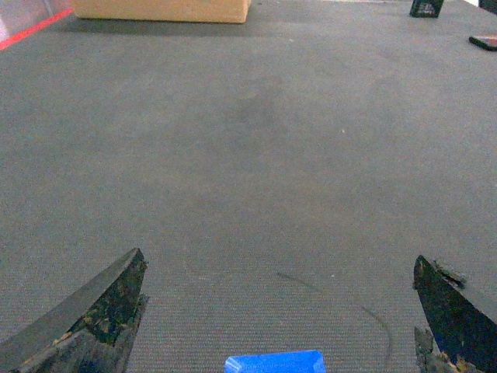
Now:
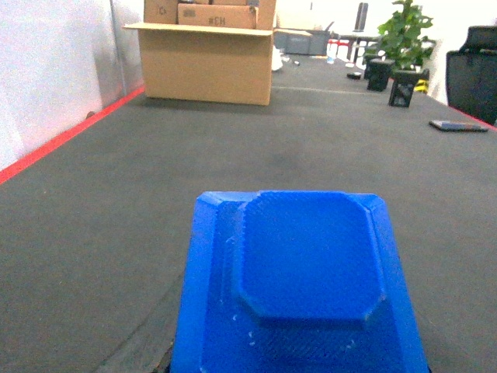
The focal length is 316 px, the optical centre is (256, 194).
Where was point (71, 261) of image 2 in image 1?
out of view
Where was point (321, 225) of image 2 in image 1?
moved
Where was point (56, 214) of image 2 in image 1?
out of view
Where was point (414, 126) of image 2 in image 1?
[448, 45]
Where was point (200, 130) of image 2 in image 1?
[138, 64]
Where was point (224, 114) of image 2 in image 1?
[178, 39]
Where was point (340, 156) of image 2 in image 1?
[341, 99]
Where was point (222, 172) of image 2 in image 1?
[151, 136]
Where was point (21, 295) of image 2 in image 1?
out of view
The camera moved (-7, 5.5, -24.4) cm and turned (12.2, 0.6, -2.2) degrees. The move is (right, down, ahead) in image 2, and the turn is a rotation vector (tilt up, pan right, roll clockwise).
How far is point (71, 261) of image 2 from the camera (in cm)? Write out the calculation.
In image 1: out of view, so can't triangulate
Depth ≈ 41.1 cm
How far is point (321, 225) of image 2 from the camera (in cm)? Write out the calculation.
In image 1: it moved, so can't triangulate
Depth ≈ 6.9 cm
